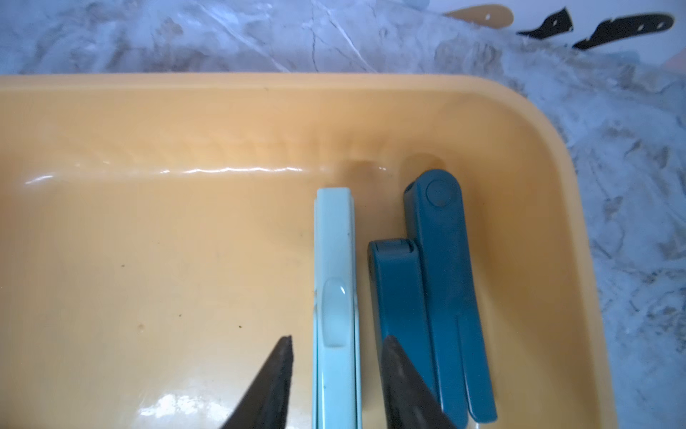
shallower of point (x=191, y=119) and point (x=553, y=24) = Point (x=191, y=119)
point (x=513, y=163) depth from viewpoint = 0.128 meters
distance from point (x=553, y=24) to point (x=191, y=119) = 0.292 meters
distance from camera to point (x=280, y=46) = 0.193 meters
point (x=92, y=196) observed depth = 0.168 meters
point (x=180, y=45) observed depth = 0.191 meters
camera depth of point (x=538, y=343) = 0.120 meters
